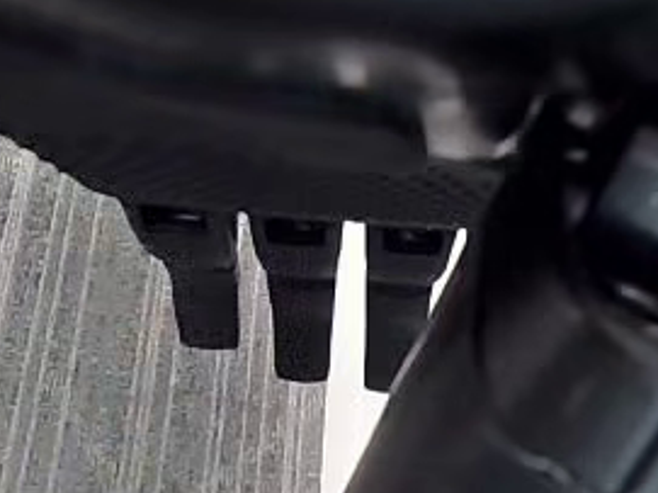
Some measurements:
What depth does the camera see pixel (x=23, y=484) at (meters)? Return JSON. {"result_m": 0.581}
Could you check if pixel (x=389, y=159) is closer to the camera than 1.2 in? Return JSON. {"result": false}
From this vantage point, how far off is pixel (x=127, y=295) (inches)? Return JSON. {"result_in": 27.2}
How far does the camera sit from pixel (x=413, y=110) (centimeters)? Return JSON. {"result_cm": 5.8}
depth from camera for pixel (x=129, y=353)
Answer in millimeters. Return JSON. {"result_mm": 663}
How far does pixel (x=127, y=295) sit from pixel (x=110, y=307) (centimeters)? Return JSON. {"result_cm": 1.9}
